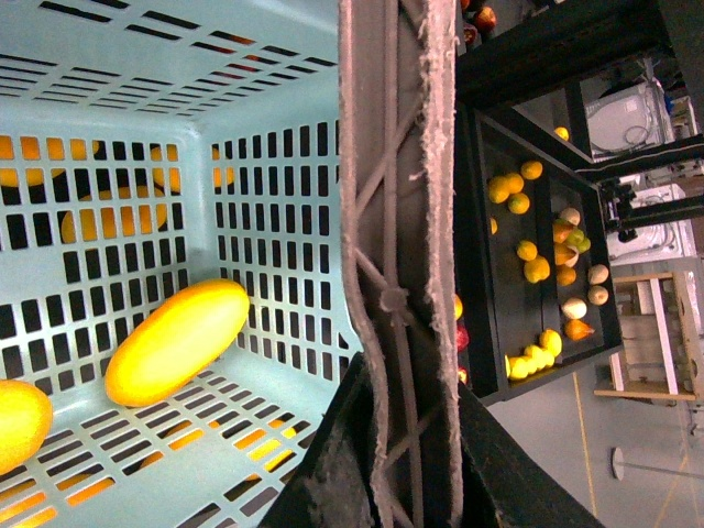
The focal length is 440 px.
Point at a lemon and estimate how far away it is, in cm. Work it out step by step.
Pixel: (17, 424)
Opposite edges: (26, 382), (26, 460)
Apparent span = 460 − 382 = 78 px
Physical span ≈ 4.3 cm
Depth = focal length × physical span / apparent span = 440 × 4.3 / 78 = 24.3 cm
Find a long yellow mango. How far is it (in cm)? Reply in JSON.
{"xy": [175, 341], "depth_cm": 30.1}
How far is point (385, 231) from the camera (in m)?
0.07
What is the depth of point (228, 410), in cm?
31.5
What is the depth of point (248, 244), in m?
0.45
